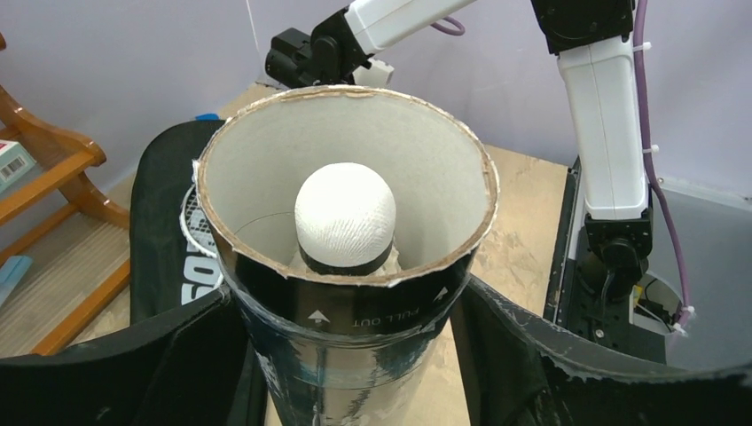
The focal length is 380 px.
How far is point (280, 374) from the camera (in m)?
0.107
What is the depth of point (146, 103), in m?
0.656
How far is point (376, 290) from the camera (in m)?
0.073
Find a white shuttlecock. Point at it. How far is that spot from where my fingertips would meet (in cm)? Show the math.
Where the fingertips would meet: pixel (361, 281), depth ≈ 14.8 cm
White shuttlecock: pixel (346, 209), depth ≈ 9.8 cm
Ahead = object depth - fingertip depth = 9.8 - 14.8 = -5.0 cm
Right of the fingertips ≈ -0.1 cm
Down from the fingertips ≈ -2.7 cm
Straight-line distance = √(ahead² + right² + down²) = √((-5.0)² + (-0.1)² + (-2.7)²) = 5.7 cm
